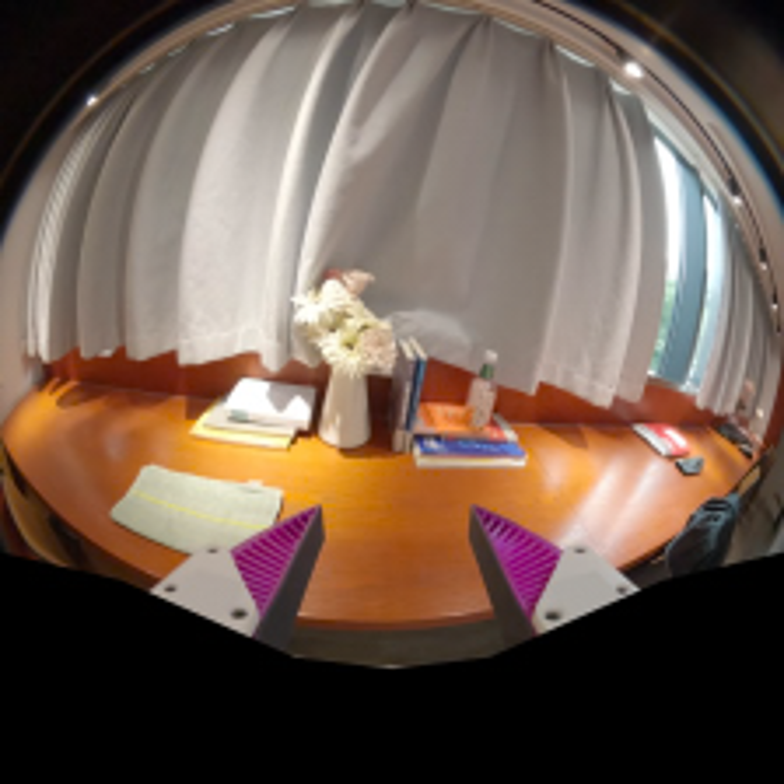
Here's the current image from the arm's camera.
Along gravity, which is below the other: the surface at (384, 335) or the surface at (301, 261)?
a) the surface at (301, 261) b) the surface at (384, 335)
b) the surface at (384, 335)
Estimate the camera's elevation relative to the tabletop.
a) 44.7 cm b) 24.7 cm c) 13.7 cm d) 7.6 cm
a) 44.7 cm
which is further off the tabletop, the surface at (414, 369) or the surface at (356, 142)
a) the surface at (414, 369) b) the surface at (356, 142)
b) the surface at (356, 142)
